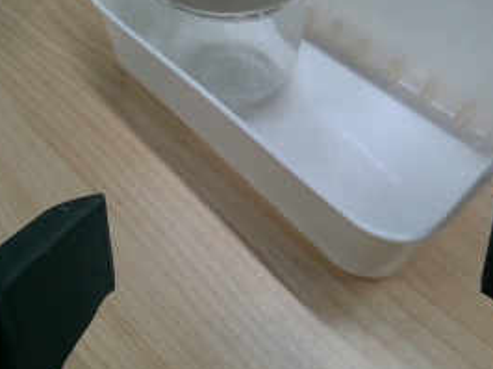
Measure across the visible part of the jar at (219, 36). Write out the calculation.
Real size: about 7.4 cm
Opposite edges: (158, 36), (301, 36)
Apparent size = 301 - 158 = 143 px
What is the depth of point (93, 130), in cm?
22.8
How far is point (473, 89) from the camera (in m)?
0.22
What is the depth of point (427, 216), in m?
0.20
